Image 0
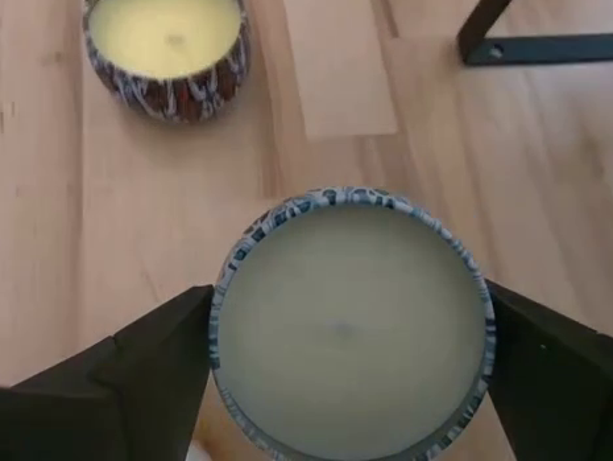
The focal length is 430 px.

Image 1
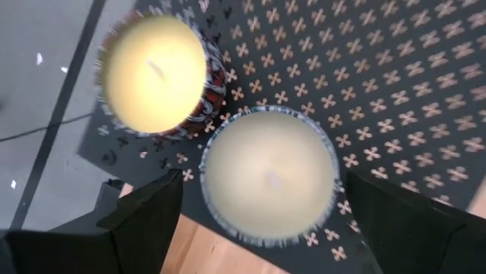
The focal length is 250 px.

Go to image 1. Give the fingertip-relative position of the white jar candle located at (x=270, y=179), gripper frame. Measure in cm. 0.1 cm to the right, then 0.4 cm up, then 0.4 cm back
